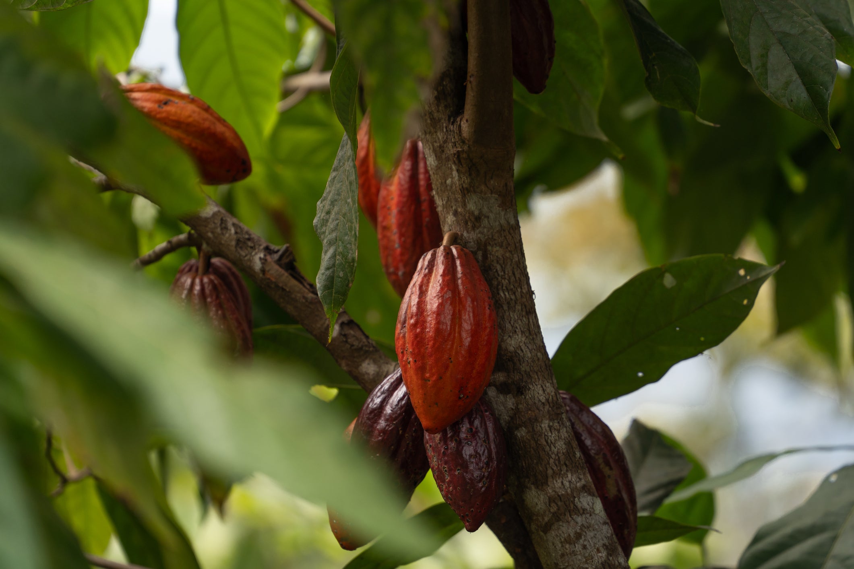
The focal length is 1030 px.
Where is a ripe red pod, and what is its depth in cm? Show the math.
Pixel: (446, 335)
Endpoints: (439, 431), (451, 235)
Size in pixels = sqrt((451 - 439)^2 + (431 - 235)^2) = 196 px
Actual size: about 16.3 cm
Depth = focal length * actual size / size in pixels = 1030 * 16.3 / 196 = 85.7 cm
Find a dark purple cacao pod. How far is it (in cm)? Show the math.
Pixel: (604, 469)
Endpoints: (570, 394), (633, 546)
Size in pixels = sqrt((633 - 570)^2 + (546 - 394)^2) = 165 px
Actual size: about 15.2 cm
Depth = focal length * actual size / size in pixels = 1030 * 15.2 / 165 = 94.9 cm
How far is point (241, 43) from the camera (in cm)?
138.3
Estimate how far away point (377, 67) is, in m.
0.625
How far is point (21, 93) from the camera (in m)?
0.572
